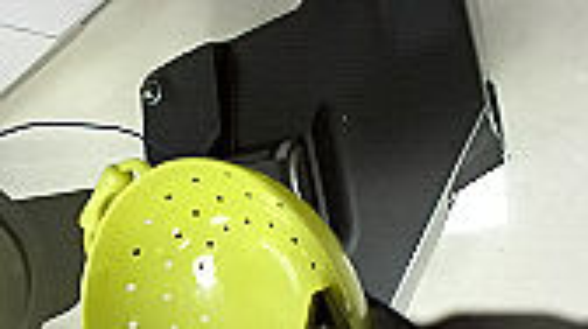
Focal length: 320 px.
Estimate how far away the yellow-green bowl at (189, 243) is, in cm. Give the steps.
Real size: about 11.8 cm
Opposite edges: (85, 243), (337, 243)
Size in pixels = 337 - 85 = 252 px
Depth = focal length * real size / size in pixels = 320 * 11.8 / 252 = 15.0 cm
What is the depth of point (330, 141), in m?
0.455
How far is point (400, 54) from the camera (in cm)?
43.0
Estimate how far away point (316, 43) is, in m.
0.486
